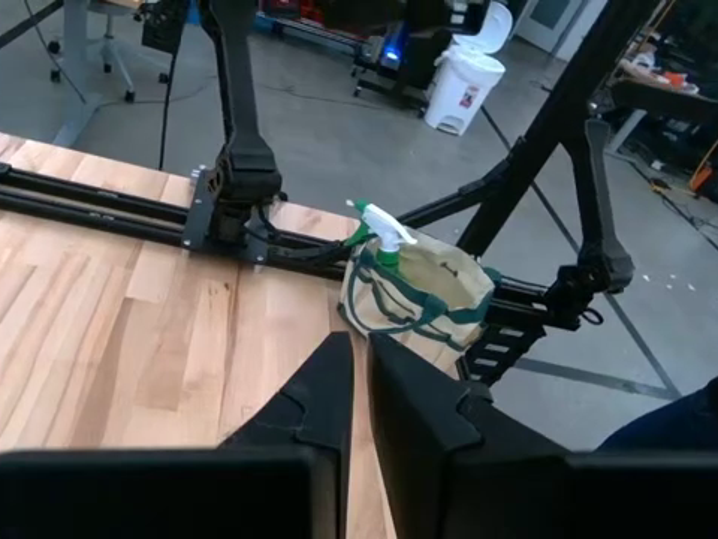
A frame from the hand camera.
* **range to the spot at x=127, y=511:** 34 mm
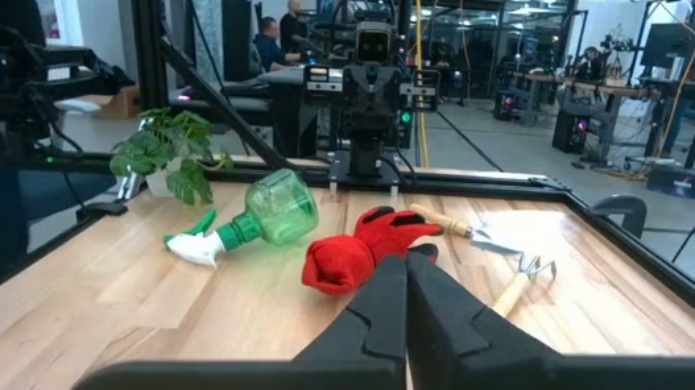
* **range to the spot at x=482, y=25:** 5810 mm
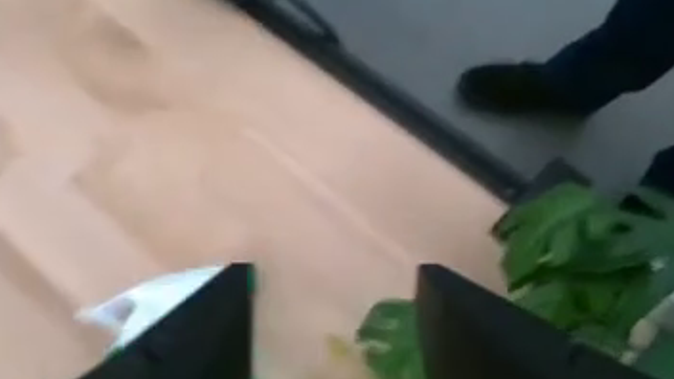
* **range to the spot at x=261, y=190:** 352 mm
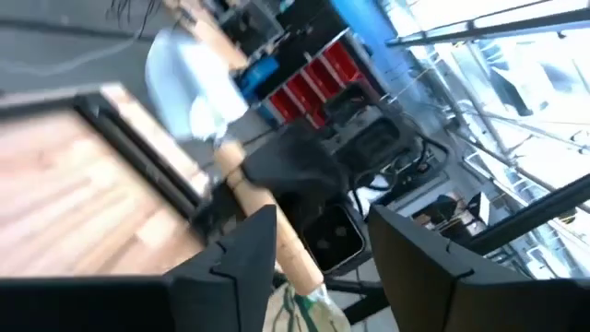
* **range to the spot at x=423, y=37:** 4357 mm
